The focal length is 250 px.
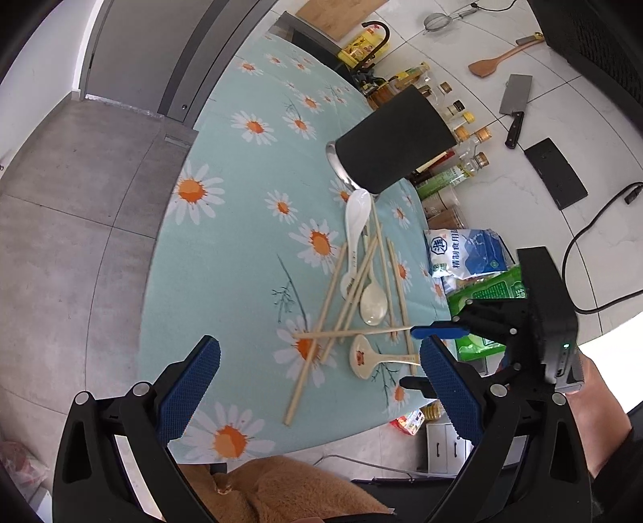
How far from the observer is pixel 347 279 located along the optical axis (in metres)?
0.251

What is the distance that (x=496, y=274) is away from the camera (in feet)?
1.284

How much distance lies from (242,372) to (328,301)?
0.102 m

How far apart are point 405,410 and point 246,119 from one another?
38.3 centimetres

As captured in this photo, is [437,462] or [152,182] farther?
[437,462]

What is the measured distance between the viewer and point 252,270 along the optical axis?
0.603 ft

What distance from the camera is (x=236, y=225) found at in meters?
0.188

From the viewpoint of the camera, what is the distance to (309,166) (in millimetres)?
290

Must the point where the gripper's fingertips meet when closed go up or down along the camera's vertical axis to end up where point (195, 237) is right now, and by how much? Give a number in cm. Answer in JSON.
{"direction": "up", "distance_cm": 5.7}

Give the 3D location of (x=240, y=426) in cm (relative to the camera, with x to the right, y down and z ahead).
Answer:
(-5.3, 10.1, 13.0)

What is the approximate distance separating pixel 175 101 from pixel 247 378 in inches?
60.66

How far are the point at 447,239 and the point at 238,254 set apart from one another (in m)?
0.403

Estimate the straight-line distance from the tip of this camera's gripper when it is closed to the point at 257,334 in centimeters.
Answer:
5.9

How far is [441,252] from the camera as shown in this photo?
0.434 m

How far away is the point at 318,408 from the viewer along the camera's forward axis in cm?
17.4

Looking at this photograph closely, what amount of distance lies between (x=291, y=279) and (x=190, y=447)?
0.151 meters

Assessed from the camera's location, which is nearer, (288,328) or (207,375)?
(207,375)

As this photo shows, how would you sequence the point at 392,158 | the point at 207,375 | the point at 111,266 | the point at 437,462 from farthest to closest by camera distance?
1. the point at 437,462
2. the point at 111,266
3. the point at 392,158
4. the point at 207,375

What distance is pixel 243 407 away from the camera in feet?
0.449

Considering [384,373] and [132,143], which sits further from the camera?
[132,143]

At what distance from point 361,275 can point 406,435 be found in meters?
1.793

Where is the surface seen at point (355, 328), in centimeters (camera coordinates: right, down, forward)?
(3.1, 5.8, 23.6)

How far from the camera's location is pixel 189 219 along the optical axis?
16.0cm

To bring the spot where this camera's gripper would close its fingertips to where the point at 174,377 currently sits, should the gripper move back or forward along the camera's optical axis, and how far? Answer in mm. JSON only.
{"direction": "back", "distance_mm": 59}

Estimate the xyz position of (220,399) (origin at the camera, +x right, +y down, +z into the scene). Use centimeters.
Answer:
(-6.4, 8.1, 12.9)

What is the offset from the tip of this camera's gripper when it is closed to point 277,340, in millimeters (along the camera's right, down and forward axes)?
(-33, 18, 45)

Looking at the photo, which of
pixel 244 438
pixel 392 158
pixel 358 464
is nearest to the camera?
pixel 244 438
